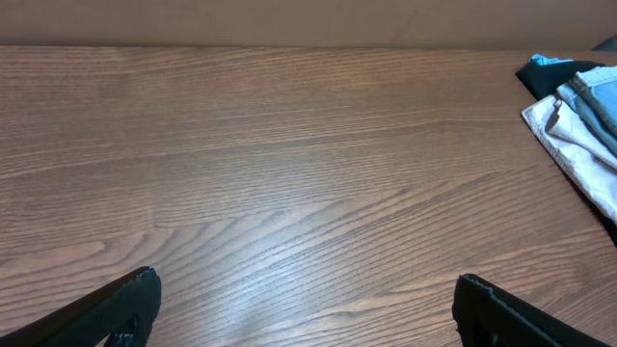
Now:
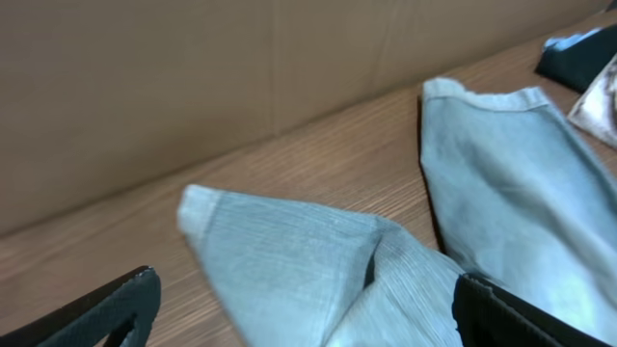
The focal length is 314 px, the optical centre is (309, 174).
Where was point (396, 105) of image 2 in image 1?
[411, 59]
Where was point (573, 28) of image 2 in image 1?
[558, 54]
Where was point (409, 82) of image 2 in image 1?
[426, 46]
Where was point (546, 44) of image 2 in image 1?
[532, 57]
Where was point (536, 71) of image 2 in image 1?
[516, 74]
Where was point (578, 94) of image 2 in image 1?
[536, 100]
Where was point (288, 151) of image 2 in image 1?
[326, 62]
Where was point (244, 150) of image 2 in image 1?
[295, 49]
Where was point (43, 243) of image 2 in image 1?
[142, 60]
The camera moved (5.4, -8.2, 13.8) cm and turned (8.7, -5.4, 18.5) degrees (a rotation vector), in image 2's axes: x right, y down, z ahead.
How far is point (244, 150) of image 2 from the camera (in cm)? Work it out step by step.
Same point in image 1: (295, 49)
Lens distortion: small
With the camera's turn undone = (295, 49) rotated by (-8.7, 5.4, -18.5) degrees = (295, 107)
Shift in x = 295 - 244 = 51 px
Pixels from centre = 295 - 309 = -14 px
Depth = (focal length × move right - pixels from centre × move ahead) / shift = (314 × 5.4 - (-14) × 13.8) / 51 = (1695.6 - (-193.2)) / 51 = 1888.8 / 51 = 37.0 cm
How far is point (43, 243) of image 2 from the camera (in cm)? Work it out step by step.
Same point in image 1: (142, 60)
Lens distortion: small
With the camera's turn undone = (142, 60) rotated by (-8.7, 5.4, -18.5) degrees = (164, 164)
Shift in x = 164 - 43 = 121 px
Pixels from centre = 164 - 309 = -145 px
Depth = (focal length × move right - pixels from centre × move ahead) / shift = (314 × 5.4 - (-145) × 13.8) / 121 = (1695.6 - (-2001)) / 121 = 3696.6 / 121 = 30.6 cm
